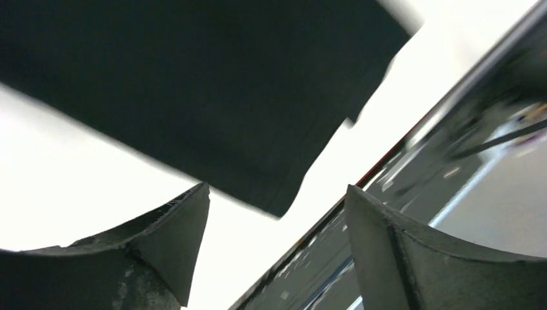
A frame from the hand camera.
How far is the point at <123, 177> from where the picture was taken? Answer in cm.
22.1 centimetres

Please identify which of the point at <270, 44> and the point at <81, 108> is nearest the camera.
The point at <81, 108>

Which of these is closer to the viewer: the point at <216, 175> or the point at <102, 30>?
The point at <102, 30>

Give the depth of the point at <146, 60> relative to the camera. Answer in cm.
19.5 centimetres

